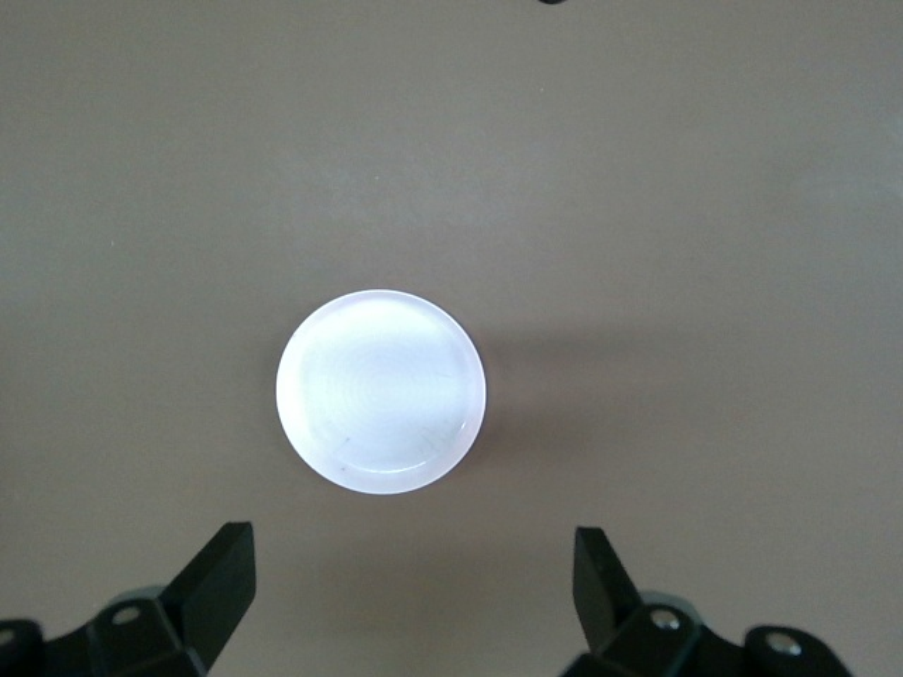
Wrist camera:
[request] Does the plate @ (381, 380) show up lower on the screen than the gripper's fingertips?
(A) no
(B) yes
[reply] (A)
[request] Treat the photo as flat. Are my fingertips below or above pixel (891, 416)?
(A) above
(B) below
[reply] (B)
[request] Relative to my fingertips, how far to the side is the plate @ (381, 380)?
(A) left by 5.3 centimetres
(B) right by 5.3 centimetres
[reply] (A)
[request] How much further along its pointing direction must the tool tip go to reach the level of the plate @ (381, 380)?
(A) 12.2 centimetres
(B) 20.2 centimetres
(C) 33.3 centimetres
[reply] (C)
